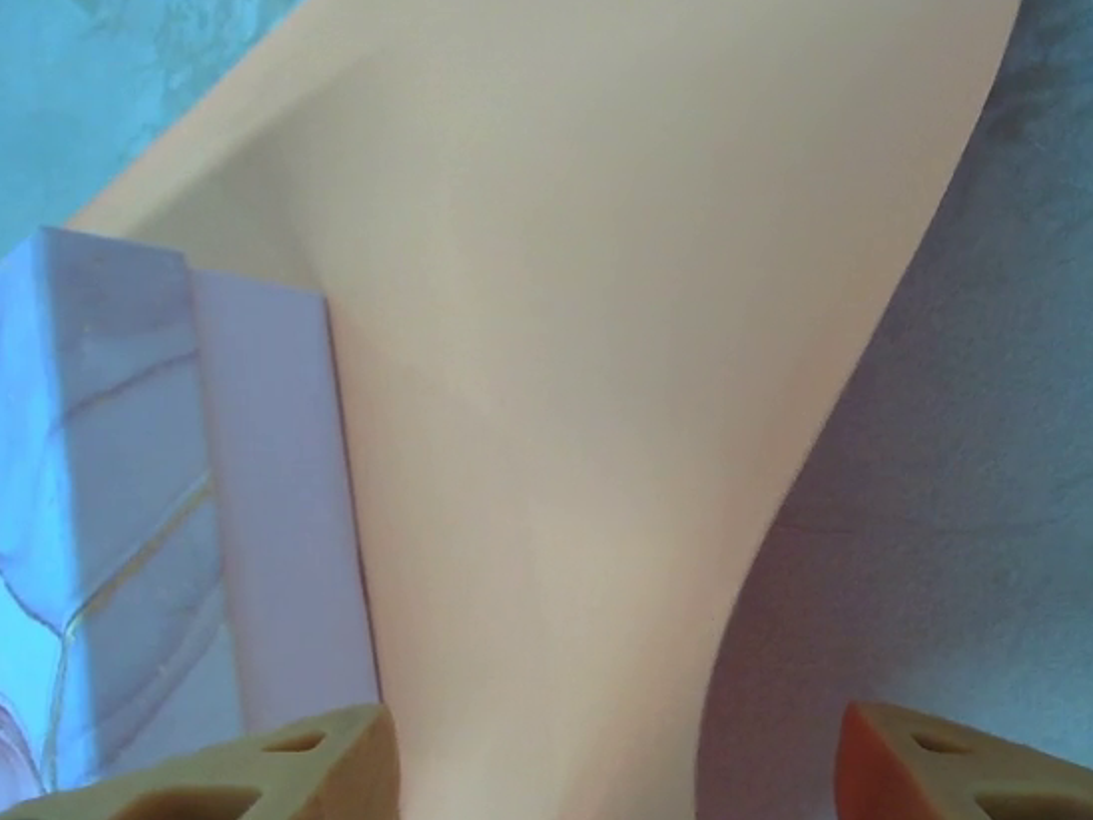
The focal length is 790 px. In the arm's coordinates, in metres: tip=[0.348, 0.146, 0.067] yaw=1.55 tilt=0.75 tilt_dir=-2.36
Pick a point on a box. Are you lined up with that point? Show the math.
Box: at (160, 481)
Where the gripper would land, going straight down: (795, 654)
Error right in the picture ≈ -0.122 m
Error up in the picture ≈ 0.030 m
Picture right, in the arm's axes = (cos(yaw), sin(yaw)) = (cos(1.55), sin(1.55)) = (0.021, 1.000)
Picture up, in the arm's axes = (-sin(yaw), cos(yaw)) = (-1.000, 0.021)
Move = error right × picture right + error up × picture up = -0.122 × (0.021, 1.000) + 0.030 × (-1.000, 0.021) = (-0.033, -0.121) m
New position = tip + move = (0.348, 0.146) + (-0.033, -0.121) = (0.315, 0.025) m
Length of the move = √((-0.033)² + (-0.121)²) = 0.125 m
Lined up (within 0.02 m)? 0.125 ≥ 0.02, so no
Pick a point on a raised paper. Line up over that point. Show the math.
Raised paper: at (579, 382)
Where the gripper would land, going straight down: (795, 654)
Error right in the picture ≈ -0.046 m
Error up in the picture ≈ 0.051 m
Picture right, in the arm's axes = (cos(yaw), sin(yaw)) = (cos(1.55), sin(1.55)) = (0.021, 1.000)
Picture up, in the arm's axes = (-sin(yaw), cos(yaw)) = (-1.000, 0.021)
Move = error right × picture right + error up × picture up = -0.046 × (0.021, 1.000) + 0.051 × (-1.000, 0.021) = (-0.052, -0.045) m
New position = tip + move = (0.348, 0.146) + (-0.052, -0.045) = (0.296, 0.101) m
Length of the move = √((-0.052)² + (-0.045)²) = 0.069 m
Lined up already (within 0.02 m)? 0.069 ≥ 0.02, so no
